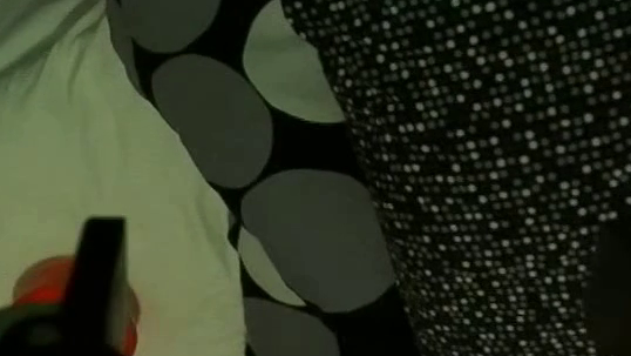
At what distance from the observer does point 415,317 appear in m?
0.61

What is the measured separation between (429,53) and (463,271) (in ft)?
0.47

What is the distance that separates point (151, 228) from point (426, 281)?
0.29 meters

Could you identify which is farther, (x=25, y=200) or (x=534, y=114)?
(x=25, y=200)

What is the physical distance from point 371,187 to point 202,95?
14.6cm

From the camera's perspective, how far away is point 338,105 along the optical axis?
0.60 metres

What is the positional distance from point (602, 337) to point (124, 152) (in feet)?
1.98

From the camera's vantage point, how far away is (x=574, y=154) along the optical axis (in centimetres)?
50.6

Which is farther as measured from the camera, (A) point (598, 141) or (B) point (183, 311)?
(B) point (183, 311)

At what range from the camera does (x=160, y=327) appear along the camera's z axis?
32.32 inches

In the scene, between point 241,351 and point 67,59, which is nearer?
point 67,59

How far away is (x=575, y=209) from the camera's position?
520mm

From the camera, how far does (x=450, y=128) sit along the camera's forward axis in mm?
516

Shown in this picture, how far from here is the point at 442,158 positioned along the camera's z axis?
0.53 metres

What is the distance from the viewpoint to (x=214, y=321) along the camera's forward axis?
821 mm

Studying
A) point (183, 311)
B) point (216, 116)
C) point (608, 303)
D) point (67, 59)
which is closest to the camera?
point (608, 303)

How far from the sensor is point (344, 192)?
24.26 inches

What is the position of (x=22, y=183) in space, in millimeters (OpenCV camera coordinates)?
(-260, 6, 739)

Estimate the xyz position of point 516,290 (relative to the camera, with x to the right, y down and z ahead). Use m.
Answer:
(0.121, 0.069, 0.553)

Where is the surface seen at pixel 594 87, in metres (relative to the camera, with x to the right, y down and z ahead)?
(0.148, -0.049, 0.490)

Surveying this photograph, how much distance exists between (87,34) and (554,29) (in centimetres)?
39.9

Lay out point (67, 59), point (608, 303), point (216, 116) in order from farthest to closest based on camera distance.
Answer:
point (67, 59) > point (216, 116) > point (608, 303)

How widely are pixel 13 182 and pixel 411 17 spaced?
41.1 centimetres
